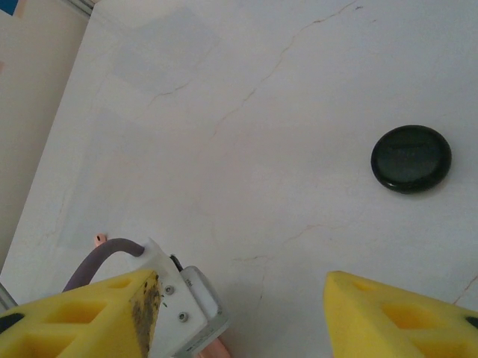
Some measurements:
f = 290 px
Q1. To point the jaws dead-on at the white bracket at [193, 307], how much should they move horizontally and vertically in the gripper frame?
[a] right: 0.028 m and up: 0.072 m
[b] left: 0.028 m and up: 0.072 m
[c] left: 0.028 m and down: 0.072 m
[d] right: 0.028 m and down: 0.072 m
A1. c

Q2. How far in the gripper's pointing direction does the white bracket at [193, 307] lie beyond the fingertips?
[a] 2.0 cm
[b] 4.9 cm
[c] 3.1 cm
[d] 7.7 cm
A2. b

